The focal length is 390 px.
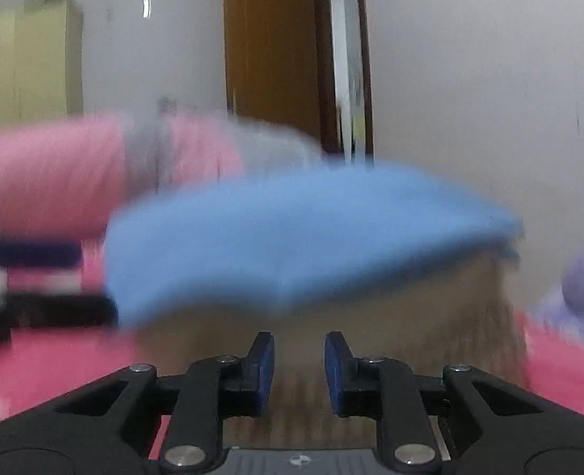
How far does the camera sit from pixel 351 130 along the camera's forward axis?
253.1cm

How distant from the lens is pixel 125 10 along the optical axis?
2.217 metres

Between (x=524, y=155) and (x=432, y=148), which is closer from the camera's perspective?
(x=524, y=155)

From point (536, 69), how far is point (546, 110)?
13.0cm

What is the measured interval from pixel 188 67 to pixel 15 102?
117.0 centimetres

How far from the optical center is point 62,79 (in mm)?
1883

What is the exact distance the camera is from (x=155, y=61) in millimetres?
2359

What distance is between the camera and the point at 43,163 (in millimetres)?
695

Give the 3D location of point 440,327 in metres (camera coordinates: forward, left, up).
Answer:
(0.215, -0.087, -0.052)

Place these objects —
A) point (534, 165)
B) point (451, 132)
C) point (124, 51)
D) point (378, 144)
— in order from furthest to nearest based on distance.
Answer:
point (124, 51) > point (378, 144) > point (451, 132) > point (534, 165)

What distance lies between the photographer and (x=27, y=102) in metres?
1.824

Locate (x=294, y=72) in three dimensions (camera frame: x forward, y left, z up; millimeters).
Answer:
(2521, -13, 1122)

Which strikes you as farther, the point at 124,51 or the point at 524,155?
the point at 124,51

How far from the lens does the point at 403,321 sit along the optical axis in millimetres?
199

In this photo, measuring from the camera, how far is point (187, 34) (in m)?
2.371

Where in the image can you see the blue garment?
(304, 240)

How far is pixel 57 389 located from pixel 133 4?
276.2 cm

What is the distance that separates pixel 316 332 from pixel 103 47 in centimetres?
277.6
